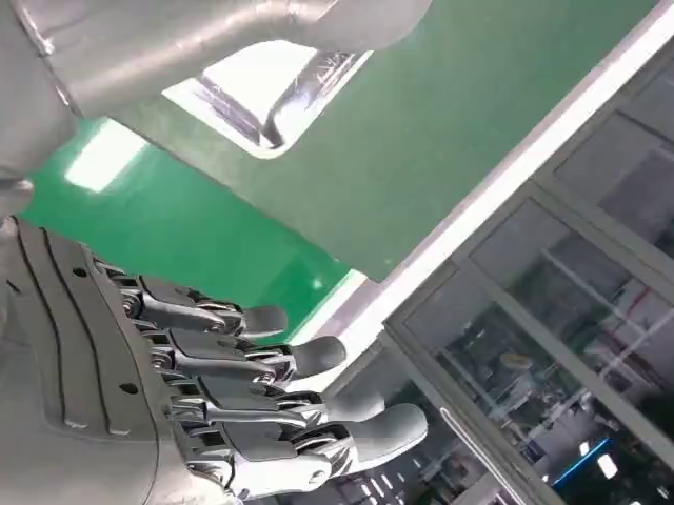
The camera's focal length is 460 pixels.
Could you estimate how far the point at (484, 234) is from the camera?
2.59 m

So how far away from us is the point at (660, 375) in this picture?
2.13 m

Estimate the extra distance from the camera to the point at (639, 156) compared with the point at (390, 184).
1.83 m

How long would a straight line from the point at (639, 156) to the point at (660, 375) be?
1.10 m

What's the distance to the point at (444, 167) from the camera position?
0.59 m

Figure out whether the point at (282, 107) or the point at (611, 417) is nearer the camera.
The point at (282, 107)

